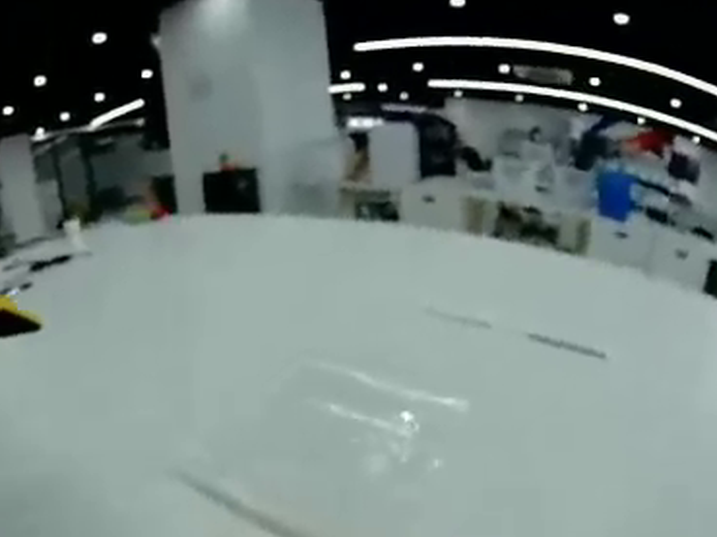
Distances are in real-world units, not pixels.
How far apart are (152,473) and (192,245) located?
81.0 cm

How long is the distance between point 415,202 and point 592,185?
1.137 meters

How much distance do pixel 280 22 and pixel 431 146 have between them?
1.797m

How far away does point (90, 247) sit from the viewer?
1.080 metres

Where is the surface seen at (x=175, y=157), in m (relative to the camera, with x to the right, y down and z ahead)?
(-1.371, -0.923, 2.915)

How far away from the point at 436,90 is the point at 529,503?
5.934 m

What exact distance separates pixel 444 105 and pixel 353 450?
19.227 feet

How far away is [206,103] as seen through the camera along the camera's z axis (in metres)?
2.689

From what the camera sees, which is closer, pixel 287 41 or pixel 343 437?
pixel 343 437

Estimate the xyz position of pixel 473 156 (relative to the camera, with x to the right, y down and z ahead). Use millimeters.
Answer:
(1652, -1607, 5480)

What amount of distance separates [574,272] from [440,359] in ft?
1.897

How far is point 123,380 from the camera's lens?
380 mm

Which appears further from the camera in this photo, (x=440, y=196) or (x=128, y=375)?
(x=440, y=196)

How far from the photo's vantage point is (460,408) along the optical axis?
36.6cm

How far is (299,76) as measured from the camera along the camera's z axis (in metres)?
2.798

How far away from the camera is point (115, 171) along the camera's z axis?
4611mm

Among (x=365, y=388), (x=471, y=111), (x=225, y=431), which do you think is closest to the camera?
(x=225, y=431)

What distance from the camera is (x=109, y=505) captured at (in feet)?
0.715

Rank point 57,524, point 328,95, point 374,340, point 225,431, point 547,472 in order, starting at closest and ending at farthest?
point 57,524, point 547,472, point 225,431, point 374,340, point 328,95

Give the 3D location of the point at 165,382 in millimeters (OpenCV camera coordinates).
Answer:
(-202, 118, 385)

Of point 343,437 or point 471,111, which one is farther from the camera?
point 471,111

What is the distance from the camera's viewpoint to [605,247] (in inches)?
80.91

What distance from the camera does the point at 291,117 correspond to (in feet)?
9.123
